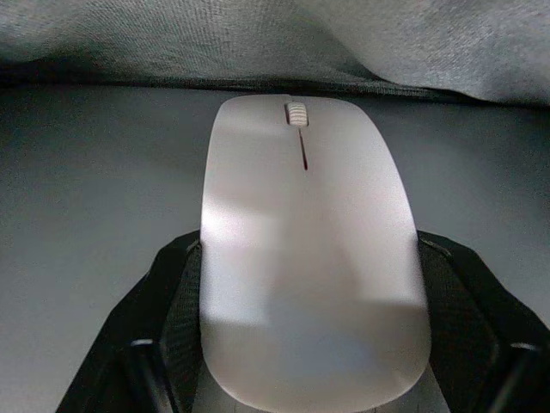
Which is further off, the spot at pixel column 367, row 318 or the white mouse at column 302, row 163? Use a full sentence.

Out of the spot at pixel column 367, row 318 and the white mouse at column 302, row 163, the one further from the camera is the white mouse at column 302, row 163.

